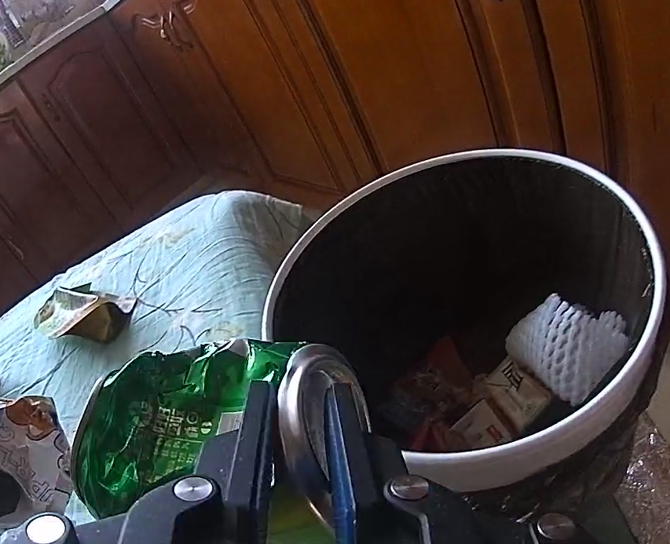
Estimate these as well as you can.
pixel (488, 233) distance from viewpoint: 30 cm
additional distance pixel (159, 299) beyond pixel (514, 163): 9 cm
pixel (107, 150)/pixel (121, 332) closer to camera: Pixel (121, 332)
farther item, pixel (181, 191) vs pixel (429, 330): Pixel (181, 191)
